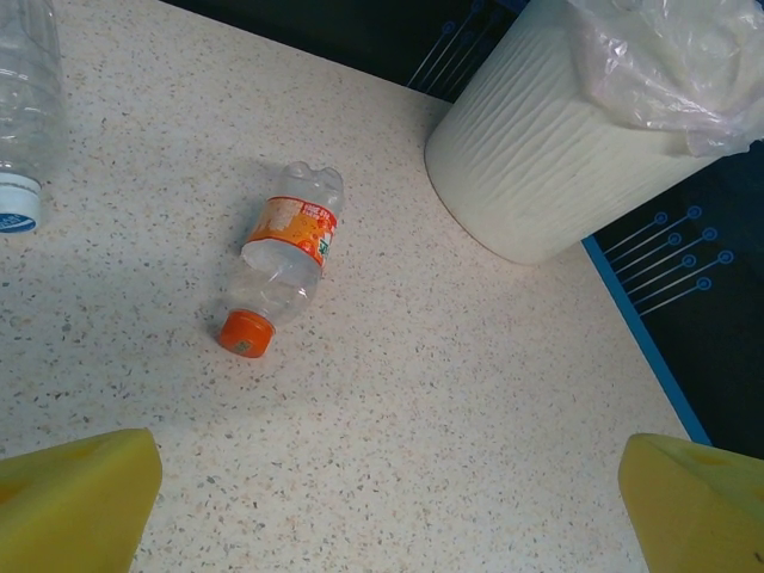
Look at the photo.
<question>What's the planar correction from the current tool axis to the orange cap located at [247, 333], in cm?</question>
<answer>8.6 cm to the left, 8.2 cm down</answer>
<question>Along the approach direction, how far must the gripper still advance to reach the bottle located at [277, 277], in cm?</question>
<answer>about 20.1 cm</answer>
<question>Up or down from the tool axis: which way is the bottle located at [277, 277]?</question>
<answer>down</answer>
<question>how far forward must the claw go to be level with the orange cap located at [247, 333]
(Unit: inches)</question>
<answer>about 6.7 in</answer>
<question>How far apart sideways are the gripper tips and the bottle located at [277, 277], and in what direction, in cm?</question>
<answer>7.2 cm to the left</answer>
